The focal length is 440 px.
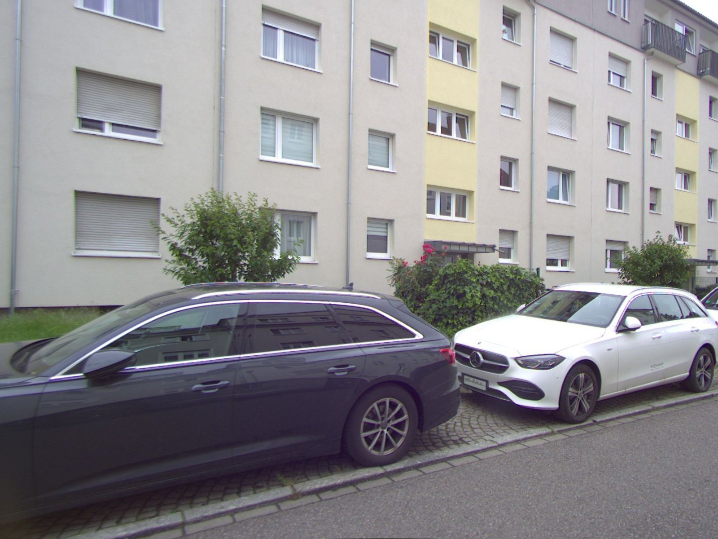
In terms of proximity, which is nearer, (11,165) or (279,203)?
(11,165)

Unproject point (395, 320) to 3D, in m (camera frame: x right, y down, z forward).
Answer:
(0.34, 0.45, 4.11)

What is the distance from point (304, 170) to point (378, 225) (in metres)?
3.08

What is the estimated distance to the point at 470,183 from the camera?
16023mm

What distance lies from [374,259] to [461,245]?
2965 mm

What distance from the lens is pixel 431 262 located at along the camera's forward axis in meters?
10.3

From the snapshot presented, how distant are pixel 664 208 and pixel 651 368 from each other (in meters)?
20.7

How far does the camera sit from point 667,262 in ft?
51.7

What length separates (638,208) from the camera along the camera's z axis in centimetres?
2078

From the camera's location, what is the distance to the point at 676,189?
73.2 ft

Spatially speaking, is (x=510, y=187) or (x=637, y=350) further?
(x=510, y=187)

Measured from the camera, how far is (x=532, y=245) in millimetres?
17459

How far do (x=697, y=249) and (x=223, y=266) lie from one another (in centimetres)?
2587

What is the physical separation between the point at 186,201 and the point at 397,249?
7.09m

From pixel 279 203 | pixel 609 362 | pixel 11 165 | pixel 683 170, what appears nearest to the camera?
pixel 609 362

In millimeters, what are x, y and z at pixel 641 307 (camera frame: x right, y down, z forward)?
(3809, 482, 5705)

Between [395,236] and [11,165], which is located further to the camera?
[395,236]

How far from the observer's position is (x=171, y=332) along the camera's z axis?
448cm

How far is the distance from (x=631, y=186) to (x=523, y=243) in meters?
7.92

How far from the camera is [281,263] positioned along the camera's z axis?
9.27 m

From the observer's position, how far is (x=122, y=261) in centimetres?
1108

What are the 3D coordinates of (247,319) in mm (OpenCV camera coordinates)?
(-846, 363, 3420)

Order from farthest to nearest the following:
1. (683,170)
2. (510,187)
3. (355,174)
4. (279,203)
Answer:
(683,170)
(510,187)
(355,174)
(279,203)
